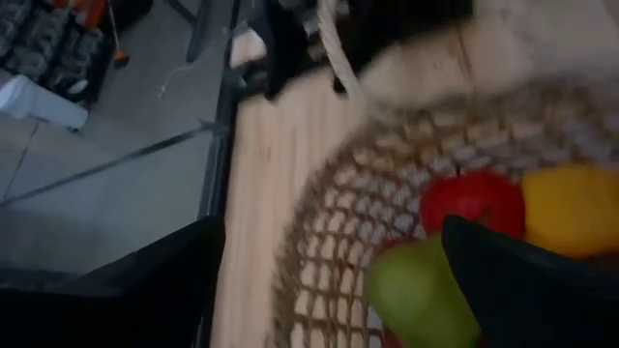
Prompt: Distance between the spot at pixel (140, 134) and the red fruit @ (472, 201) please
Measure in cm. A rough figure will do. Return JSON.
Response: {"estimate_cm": 287}

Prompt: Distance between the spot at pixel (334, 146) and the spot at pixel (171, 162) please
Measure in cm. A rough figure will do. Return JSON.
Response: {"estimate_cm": 208}

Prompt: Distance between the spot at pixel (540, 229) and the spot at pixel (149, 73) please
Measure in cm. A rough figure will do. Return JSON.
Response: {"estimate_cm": 338}

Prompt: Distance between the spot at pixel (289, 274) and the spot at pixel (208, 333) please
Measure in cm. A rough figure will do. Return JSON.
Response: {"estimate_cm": 29}

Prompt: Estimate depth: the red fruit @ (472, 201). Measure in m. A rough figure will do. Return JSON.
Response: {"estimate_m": 0.23}

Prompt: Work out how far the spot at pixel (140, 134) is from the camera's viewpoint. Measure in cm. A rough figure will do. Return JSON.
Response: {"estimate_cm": 261}

